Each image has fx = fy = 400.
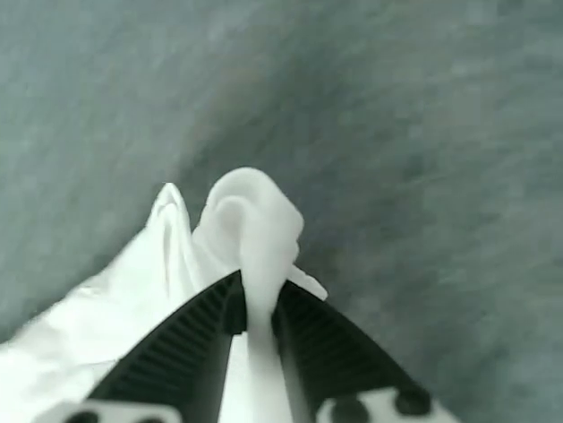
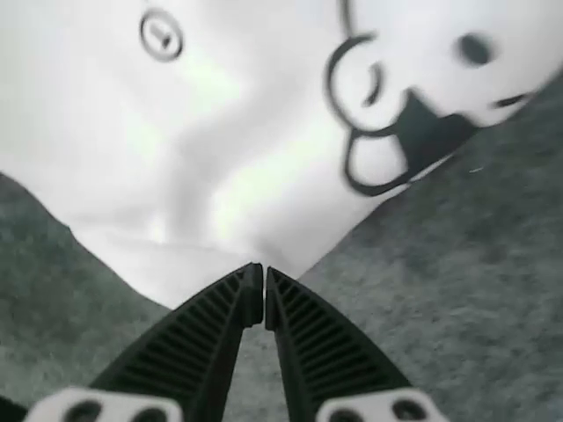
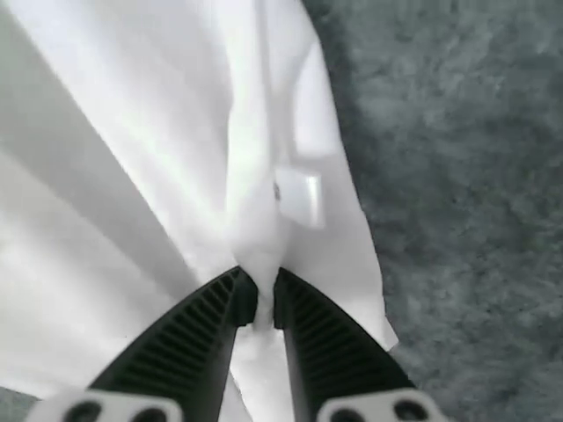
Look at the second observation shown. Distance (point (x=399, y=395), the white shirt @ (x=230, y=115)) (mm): 95
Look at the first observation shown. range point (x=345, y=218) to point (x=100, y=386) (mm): 188
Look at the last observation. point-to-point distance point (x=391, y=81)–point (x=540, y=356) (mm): 118
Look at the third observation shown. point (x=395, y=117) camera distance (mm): 99
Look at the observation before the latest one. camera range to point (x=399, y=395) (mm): 76
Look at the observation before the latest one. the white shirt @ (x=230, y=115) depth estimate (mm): 130
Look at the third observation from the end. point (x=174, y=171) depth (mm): 271
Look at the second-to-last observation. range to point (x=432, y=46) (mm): 116
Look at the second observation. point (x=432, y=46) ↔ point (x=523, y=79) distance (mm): 30
